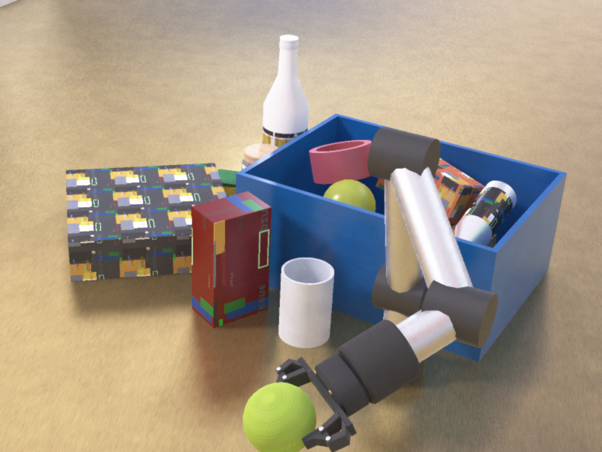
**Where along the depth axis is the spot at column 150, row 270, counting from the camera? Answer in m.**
Looks like 1.46 m.

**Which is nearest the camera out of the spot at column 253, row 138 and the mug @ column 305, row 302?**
The mug @ column 305, row 302, by the look of it.

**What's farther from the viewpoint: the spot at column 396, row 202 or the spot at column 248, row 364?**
The more distant is the spot at column 248, row 364.

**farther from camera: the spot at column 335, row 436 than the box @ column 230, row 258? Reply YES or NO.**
NO.

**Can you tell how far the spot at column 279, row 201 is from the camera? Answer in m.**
About 1.38 m from the camera.

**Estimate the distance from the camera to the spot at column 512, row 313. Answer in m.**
It's roughly 1.40 m from the lens.

